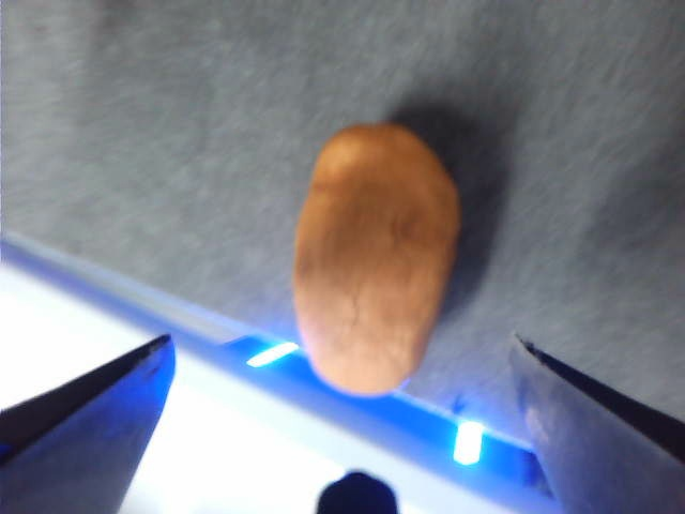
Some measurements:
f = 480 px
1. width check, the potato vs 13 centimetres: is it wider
no
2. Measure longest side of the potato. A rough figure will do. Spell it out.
nine centimetres
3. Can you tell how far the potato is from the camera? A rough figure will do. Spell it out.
fifteen centimetres
